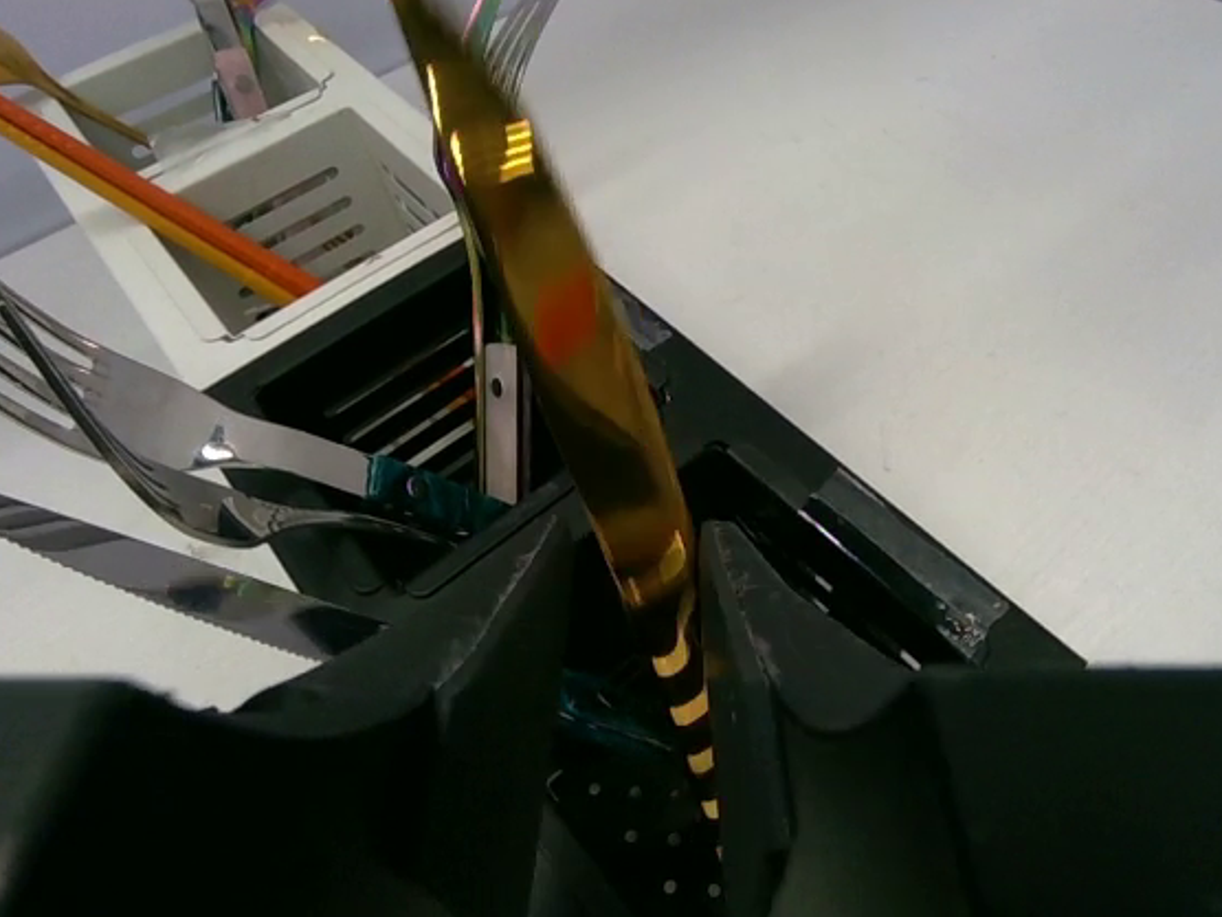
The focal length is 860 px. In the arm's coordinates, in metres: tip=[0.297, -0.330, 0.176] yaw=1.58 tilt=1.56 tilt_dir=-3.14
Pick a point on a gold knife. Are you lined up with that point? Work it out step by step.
Gold knife: pixel (554, 273)
Spot straight below the gripper: (632, 537)
Gap right in the image ≈ -0.008 m
Gap up in the image ≈ 0.022 m
Image right, in the arm's axes = (cos(yaw), sin(yaw)) = (cos(1.58), sin(1.58)) = (-0.009, 1.000)
Image up, in the arm's axes = (-sin(yaw), cos(yaw)) = (-1.000, -0.009)
Move = gap right × image right + gap up × image up = -0.008 × (-0.009, 1.000) + 0.022 × (-1.000, -0.009) = (-0.022, -0.008) m
Goal = tip + move = (0.297, -0.330) + (-0.022, -0.008) = (0.275, -0.338) m
Length of the move = √((-0.022)² + (-0.008)²) = 0.023 m
Lined up (within 0.02 m)? 0.023 ≥ 0.02, so no
